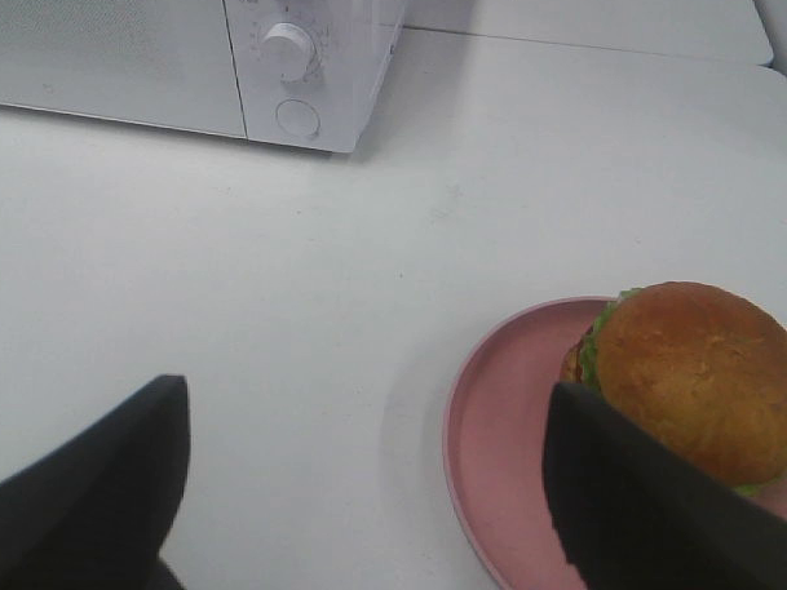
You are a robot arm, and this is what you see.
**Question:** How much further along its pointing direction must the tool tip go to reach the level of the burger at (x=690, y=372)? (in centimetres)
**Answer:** Depth-wise, along the approach, the burger at (x=690, y=372) lies in front of the fingers by 14.0 cm.

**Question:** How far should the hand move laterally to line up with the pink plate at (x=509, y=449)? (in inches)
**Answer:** In the left-right direction, the pink plate at (x=509, y=449) is displaced from the claw by 3.2 in right.

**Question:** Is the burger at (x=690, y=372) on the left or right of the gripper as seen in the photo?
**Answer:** Relative to my fingers, the burger at (x=690, y=372) is on my right.

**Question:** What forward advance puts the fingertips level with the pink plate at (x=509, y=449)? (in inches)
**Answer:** The forward offset of the pink plate at (x=509, y=449) from the gripper's fingertips along the tool axis is 7.9 in.

